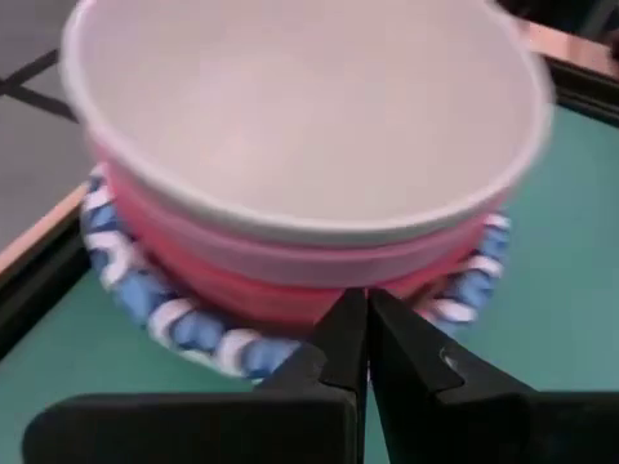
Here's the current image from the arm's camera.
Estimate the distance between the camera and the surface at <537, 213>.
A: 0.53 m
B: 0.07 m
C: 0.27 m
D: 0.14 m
C
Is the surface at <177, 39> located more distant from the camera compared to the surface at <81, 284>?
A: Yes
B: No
B
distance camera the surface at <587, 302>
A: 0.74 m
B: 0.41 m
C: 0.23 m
C
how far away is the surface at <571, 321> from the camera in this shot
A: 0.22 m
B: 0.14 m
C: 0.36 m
A
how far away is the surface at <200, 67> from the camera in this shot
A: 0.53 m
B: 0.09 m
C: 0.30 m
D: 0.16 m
D
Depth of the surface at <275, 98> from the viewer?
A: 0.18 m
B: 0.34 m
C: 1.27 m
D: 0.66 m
A
